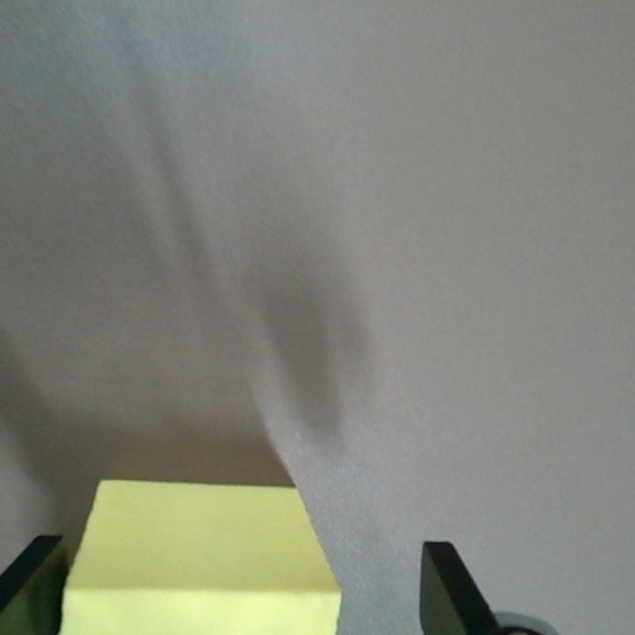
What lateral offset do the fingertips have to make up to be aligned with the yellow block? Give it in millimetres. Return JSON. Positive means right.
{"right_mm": -7}
